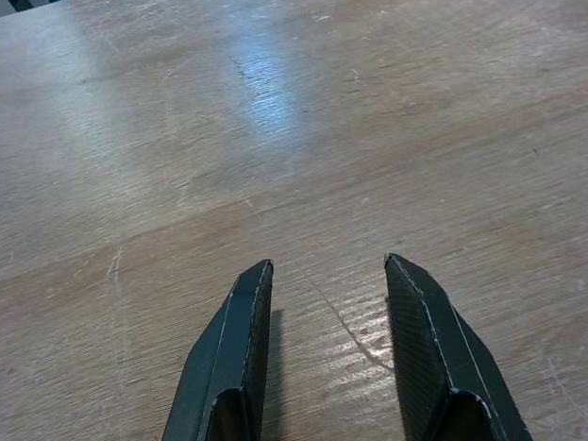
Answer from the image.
Give me the range from the camera to the surface at (419, 242). (in centimetres)
From the lens, the surface at (419, 242) is about 12.7 centimeters away.
Need depth of the surface at (511, 200) from the camera. (in centimetres)
Looking through the camera, the surface at (511, 200) is about 13.0 centimeters away.
Looking at this photo, what's the depth of the surface at (372, 322) in centimetres?
In this image, the depth of the surface at (372, 322) is roughly 11.2 centimeters.
Report the depth difference of the surface at (558, 388) with respect to the surface at (522, 424). (in centimetres)
The surface at (558, 388) sits deeper in the scene than the surface at (522, 424), by 3.1 centimeters.
